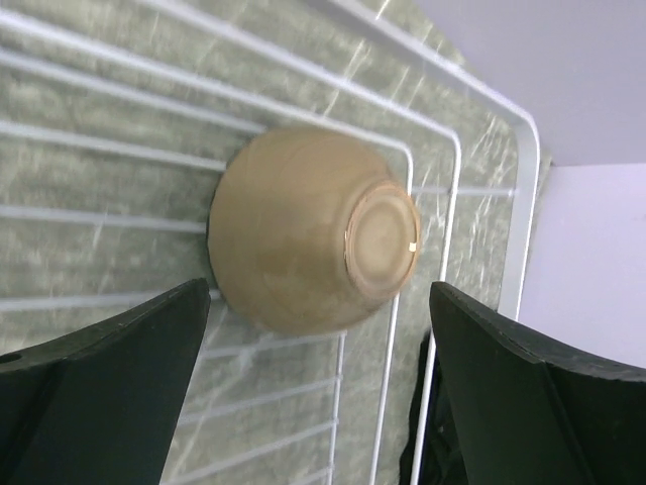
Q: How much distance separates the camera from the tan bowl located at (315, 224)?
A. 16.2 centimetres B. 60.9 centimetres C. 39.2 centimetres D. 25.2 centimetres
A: A
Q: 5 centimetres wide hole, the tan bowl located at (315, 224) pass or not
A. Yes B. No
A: B
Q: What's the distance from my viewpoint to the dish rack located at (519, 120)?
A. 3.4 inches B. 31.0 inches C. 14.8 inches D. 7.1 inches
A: D
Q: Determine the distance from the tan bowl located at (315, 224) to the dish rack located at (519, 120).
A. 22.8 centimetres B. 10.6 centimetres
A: B
